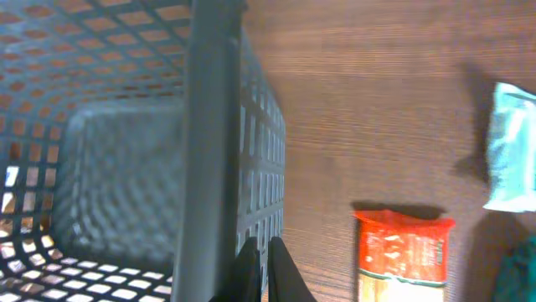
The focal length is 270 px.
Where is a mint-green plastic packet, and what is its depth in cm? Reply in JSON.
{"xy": [512, 126], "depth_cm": 25.5}
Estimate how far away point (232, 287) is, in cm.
6.2
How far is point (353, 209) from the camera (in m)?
0.327
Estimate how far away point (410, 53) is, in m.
0.331
